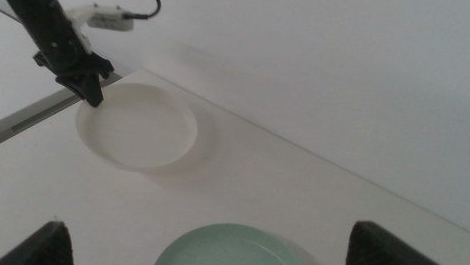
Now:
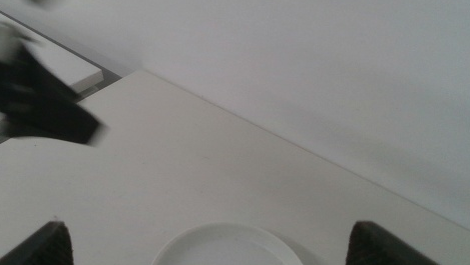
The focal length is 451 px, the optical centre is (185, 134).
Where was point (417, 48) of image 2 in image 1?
[418, 50]
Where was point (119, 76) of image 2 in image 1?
[119, 76]
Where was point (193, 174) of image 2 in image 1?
[192, 174]
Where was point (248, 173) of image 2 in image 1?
[248, 174]
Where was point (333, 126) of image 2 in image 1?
[333, 127]
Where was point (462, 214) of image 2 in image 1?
[462, 215]
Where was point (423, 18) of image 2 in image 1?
[424, 20]
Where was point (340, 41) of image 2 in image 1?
[341, 42]
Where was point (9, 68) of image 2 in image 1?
moved
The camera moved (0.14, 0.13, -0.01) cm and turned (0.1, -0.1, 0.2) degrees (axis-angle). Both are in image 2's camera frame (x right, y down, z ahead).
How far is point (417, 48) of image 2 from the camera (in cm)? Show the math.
Same point in image 1: (418, 50)
Lens distortion: small
With the camera's turn undone = (418, 50) rotated by (-0.1, 0.1, -0.2) degrees = (419, 50)
Parallax in x = 419 − 417 = 2 px, too small to triangulate
Depth by eye ≈ 49.4 cm
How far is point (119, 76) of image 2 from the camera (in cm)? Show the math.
Same point in image 1: (119, 76)
Lens distortion: small
With the camera's turn undone = (119, 76) rotated by (-0.1, 0.1, -0.2) degrees = (120, 77)
Parallax in x = 120 − 119 = 1 px, too small to triangulate
Depth by eye ≈ 97.2 cm
